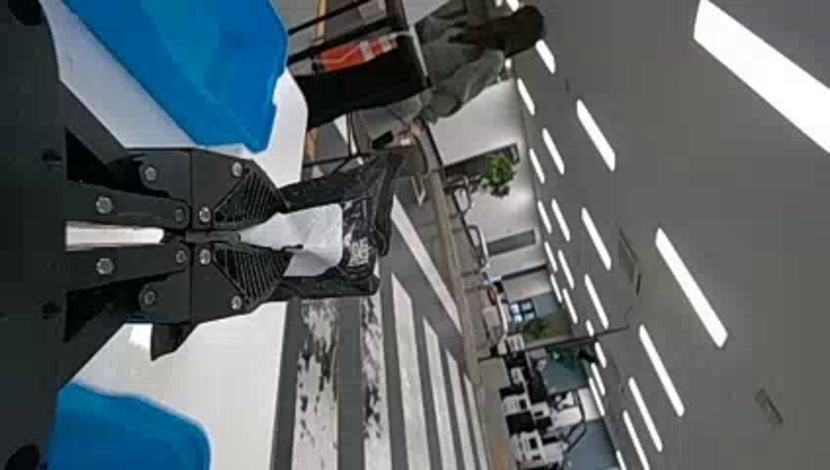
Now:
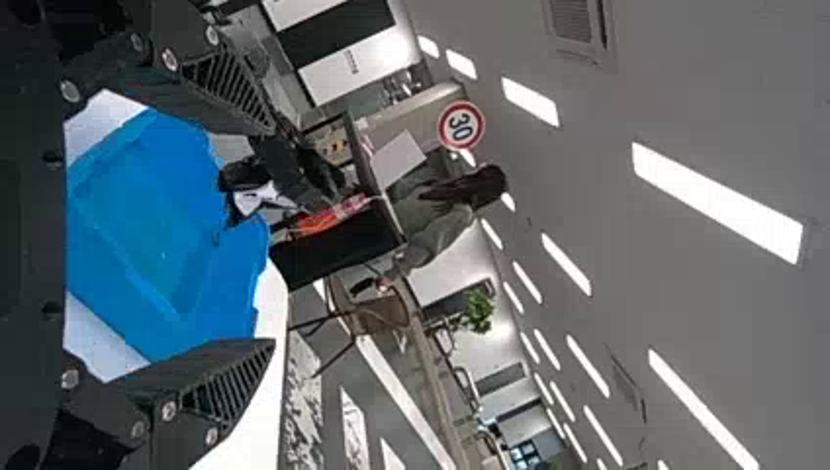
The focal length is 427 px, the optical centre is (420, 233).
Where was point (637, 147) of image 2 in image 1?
[704, 6]
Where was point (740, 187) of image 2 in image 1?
[808, 62]
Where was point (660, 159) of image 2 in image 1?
[726, 20]
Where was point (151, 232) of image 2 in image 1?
[177, 18]
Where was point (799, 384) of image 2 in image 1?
[790, 272]
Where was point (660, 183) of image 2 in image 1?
[718, 52]
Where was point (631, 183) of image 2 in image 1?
[686, 50]
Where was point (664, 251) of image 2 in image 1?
[700, 131]
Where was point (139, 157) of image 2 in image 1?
out of view
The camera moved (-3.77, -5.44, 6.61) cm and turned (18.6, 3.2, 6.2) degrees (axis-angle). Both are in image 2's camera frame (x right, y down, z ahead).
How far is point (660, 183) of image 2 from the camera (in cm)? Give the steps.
Same point in image 1: (718, 52)
Lens distortion: small
Corrected for the turn = (718, 52) rotated by (-18.6, -3.2, -6.2) degrees = (649, 178)
Shift in x = 649 − 660 = -11 px
Pixels from centre = 649 − 420 = 229 px
Depth = (focal length × move right − pixels from centre × move ahead) / shift = (427 × (-3.77) − 229 × 6.61) / (-11) = (-1609.79 − 1513.69) / (-11) = -3123.48 / (-11) = 284.0 cm
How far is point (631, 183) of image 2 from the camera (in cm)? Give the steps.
Same point in image 1: (686, 50)
Lens distortion: small
Corrected for the turn = (686, 50) rotated by (-18.6, -3.2, -6.2) degrees = (622, 179)
Shift in x = 622 − 631 = -9 px, too small to triangulate
Estimated depth ≈ 329.1 cm
